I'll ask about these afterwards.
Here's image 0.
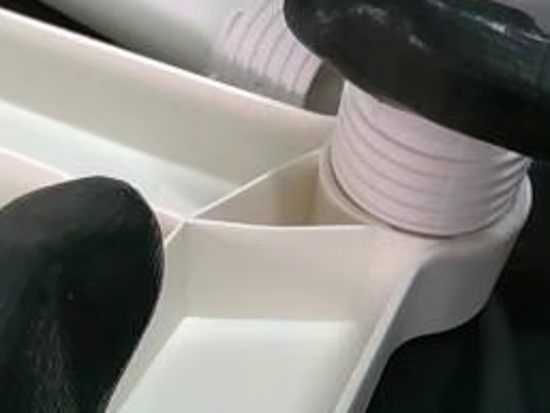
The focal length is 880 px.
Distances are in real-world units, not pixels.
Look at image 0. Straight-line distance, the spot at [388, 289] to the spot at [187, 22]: 0.099 m.
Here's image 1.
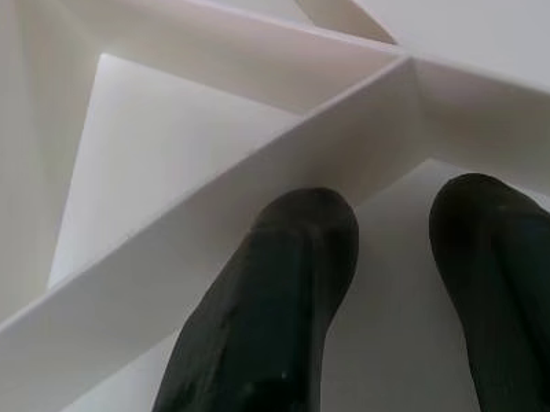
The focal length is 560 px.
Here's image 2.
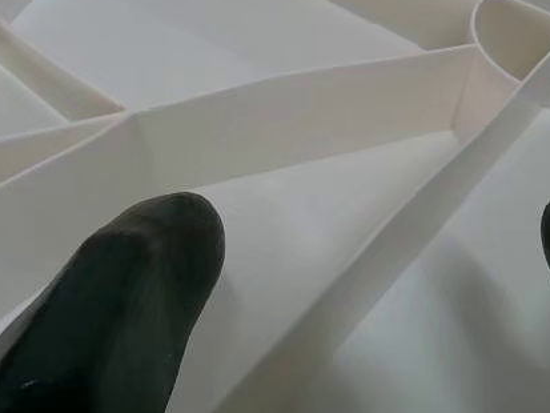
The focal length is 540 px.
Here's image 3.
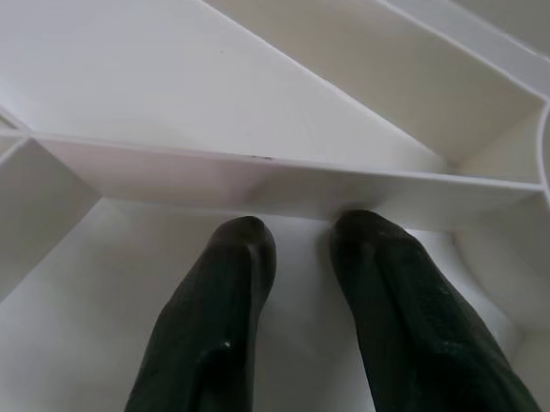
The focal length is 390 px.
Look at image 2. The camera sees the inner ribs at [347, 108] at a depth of 0.157 m.
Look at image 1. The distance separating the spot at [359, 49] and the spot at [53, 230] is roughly 0.077 m.
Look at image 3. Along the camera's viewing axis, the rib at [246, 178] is 0.087 m out.
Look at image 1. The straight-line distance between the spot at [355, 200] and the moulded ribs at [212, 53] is 0.045 m.
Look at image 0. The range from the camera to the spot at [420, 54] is 0.148 m.
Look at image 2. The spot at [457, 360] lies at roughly 0.127 m from the camera.
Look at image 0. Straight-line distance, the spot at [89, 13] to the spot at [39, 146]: 0.056 m.
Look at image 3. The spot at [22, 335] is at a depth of 0.098 m.
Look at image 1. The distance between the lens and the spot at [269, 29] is 0.105 m.
